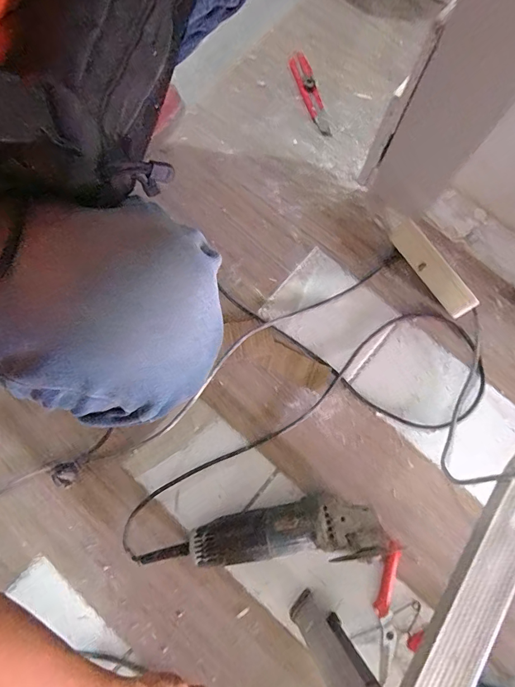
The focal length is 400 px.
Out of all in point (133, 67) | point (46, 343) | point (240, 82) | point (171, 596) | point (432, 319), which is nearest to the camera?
point (46, 343)

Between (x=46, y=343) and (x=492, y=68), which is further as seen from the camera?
(x=492, y=68)

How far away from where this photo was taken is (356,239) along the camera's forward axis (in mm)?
649

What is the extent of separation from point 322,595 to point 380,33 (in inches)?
36.89

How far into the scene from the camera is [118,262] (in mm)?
213

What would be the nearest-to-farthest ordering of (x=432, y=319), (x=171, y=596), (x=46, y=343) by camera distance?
(x=46, y=343)
(x=171, y=596)
(x=432, y=319)

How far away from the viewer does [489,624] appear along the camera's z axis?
1.217 feet

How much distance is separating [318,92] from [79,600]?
87.3cm

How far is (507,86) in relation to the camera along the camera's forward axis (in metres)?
0.428

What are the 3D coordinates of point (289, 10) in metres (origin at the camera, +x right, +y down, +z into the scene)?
(0.057, -0.606, 0.721)

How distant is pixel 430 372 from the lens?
0.605m

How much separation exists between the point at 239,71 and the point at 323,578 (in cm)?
83.1

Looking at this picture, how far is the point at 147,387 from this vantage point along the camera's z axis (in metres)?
0.232

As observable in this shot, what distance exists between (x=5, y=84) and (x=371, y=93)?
66.9 cm

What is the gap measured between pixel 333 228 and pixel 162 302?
50.6 cm

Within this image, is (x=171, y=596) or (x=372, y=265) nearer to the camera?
(x=171, y=596)

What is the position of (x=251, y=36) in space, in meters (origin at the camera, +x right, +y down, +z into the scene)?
(-0.012, -0.555, 0.715)

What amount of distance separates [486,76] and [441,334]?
0.335 meters

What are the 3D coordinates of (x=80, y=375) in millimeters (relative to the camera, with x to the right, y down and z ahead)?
(-100, 18, 223)

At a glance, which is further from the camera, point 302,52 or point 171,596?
point 302,52

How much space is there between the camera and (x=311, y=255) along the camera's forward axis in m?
0.647

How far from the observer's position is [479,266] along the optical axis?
635 millimetres

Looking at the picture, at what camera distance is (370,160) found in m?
0.587
